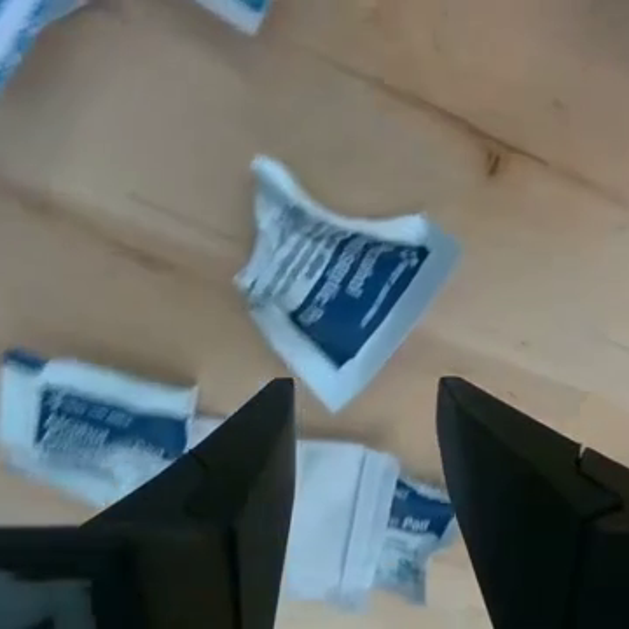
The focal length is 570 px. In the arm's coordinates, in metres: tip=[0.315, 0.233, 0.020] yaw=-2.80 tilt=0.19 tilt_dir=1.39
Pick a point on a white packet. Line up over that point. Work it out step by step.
White packet: at (341, 278)
Where the gripper would land: (383, 340)
Gap right in the image: about -0.009 m
Gap up in the image: about 0.016 m
Image right, in the arm's axes = (cos(yaw), sin(yaw)) = (cos(-2.80), sin(-2.80)) = (-0.942, -0.335)
Image up, in the arm's axes = (-sin(yaw), cos(yaw)) = (0.335, -0.942)
Move = gap right * image right + gap up * image up = -0.009 * (-0.942, -0.335) + 0.016 * (0.335, -0.942) = (0.014, -0.012) m
New position = tip + move = (0.315, 0.233) + (0.014, -0.012) = (0.329, 0.221) m
Length of the move = sqrt(0.014^2 + (-0.012)^2) = 0.018 m
Lined up already (within 0.02 m)? 0.018 < 0.02, so yes
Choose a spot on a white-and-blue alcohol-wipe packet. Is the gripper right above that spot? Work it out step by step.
White-and-blue alcohol-wipe packet: at (89, 421)
Where the gripper would land: (383, 340)
Gap right in the image: about -0.071 m
Gap up in the image: about -0.024 m
Image right, in the arm's axes = (cos(yaw), sin(yaw)) = (cos(-2.80), sin(-2.80)) = (-0.942, -0.335)
Image up, in the arm's axes = (-sin(yaw), cos(yaw)) = (0.335, -0.942)
Move = gap right * image right + gap up * image up = -0.071 * (-0.942, -0.335) + (-0.024) * (0.335, -0.942) = (0.059, 0.046) m
New position = tip + move = (0.315, 0.233) + (0.059, 0.046) = (0.374, 0.279) m
Length of the move = sqrt(0.059^2 + 0.046^2) = 0.075 m
Lined up (within 0.02 m)? 0.075 >= 0.02, so no
